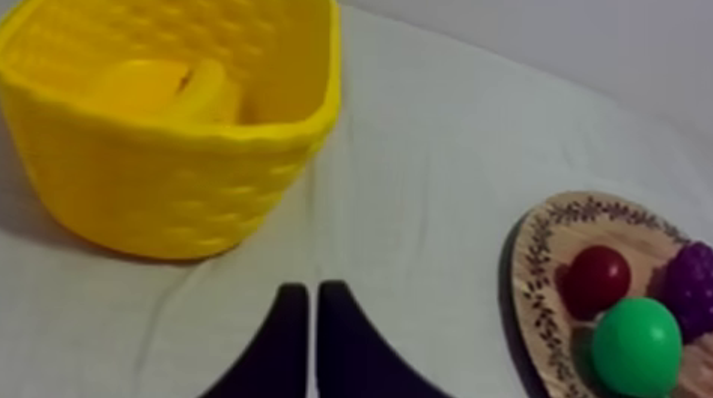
Q1. What's the distance to the surface at (187, 27) from the camera position?
A1. 44.9 centimetres

Q2. Measure how far the surface at (60, 245) and the yellow basket at pixel (163, 189) are from each other.
A2. 9.7 centimetres

Q3. Which is at less depth: the surface at (585, 269) or the yellow basket at pixel (163, 189)?
A3. The yellow basket at pixel (163, 189)

Q4. What is the true 3D distance from the surface at (585, 269) to the surface at (572, 212)?
A4. 9.8 centimetres

Q5. Please tell me the depth of the surface at (599, 280) as seen from the camera.
A5. 40.6 centimetres

Q6. what is distance of the surface at (124, 8) to the camera
A6. 41.5 centimetres

Q7. Camera distance of the surface at (60, 245)?
A7. 32.3 centimetres

